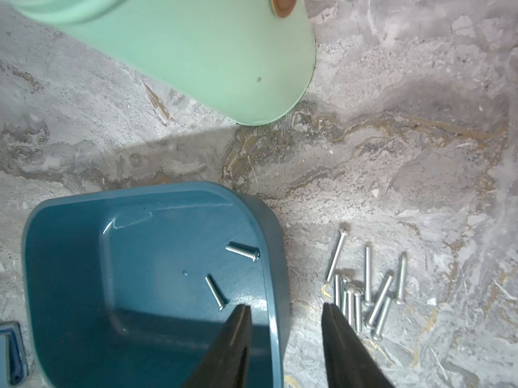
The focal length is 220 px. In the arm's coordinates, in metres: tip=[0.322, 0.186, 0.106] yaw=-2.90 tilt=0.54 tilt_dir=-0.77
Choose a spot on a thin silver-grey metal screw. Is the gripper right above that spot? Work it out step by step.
Thin silver-grey metal screw: pixel (208, 280)
Spot straight below the gripper: (323, 254)
Error right in the picture ≈ -0.111 m
Error up in the picture ≈ -0.033 m
Picture right, in the arm's axes = (cos(yaw), sin(yaw)) = (cos(-2.90), sin(-2.90)) = (-0.971, -0.239)
Picture up, in the arm's axes = (-sin(yaw), cos(yaw)) = (0.239, -0.971)
Move = error right × picture right + error up × picture up = -0.111 × (-0.971, -0.239) + (-0.033) × (0.239, -0.971) = (0.100, 0.059) m
New position = tip + move = (0.322, 0.186) + (0.100, 0.059) = (0.422, 0.245) m
Length of the move = √(0.100² + 0.059²) = 0.116 m
Lined up (within 0.02 m)? 0.116 ≥ 0.02, so no
